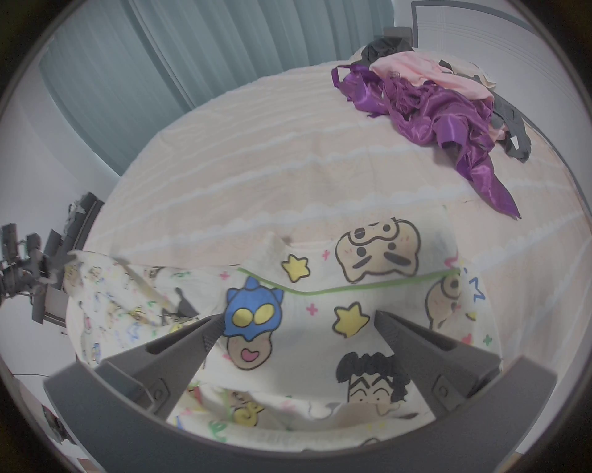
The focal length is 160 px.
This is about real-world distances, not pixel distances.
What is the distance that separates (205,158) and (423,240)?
0.358 m

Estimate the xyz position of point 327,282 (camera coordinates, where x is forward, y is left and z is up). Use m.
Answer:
(0.094, -0.020, -0.028)

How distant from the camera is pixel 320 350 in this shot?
0.275ft

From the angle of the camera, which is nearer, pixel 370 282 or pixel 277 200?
pixel 370 282

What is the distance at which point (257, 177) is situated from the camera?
0.190 meters

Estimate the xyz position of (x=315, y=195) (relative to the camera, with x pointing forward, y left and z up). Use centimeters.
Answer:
(15.0, -2.0, 4.0)

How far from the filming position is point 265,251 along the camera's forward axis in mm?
120

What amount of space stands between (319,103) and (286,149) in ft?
0.614

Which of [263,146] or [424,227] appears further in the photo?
[263,146]

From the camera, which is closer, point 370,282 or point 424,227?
point 370,282

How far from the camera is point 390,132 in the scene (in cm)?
18.0

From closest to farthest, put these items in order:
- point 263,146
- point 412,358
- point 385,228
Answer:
point 412,358, point 385,228, point 263,146

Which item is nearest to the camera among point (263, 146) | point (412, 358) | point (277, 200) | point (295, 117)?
point (412, 358)

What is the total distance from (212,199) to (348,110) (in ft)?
0.911

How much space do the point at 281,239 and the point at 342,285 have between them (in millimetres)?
68

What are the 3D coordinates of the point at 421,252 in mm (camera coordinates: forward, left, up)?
(87, -82, -10)

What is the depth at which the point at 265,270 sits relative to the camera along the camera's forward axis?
0.364 ft

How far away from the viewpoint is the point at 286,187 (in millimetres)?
166

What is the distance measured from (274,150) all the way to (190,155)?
253mm

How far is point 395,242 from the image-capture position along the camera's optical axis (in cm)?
9.5

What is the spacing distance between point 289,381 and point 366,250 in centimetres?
9.7

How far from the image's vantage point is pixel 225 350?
87 millimetres

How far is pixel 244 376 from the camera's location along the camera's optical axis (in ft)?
0.264
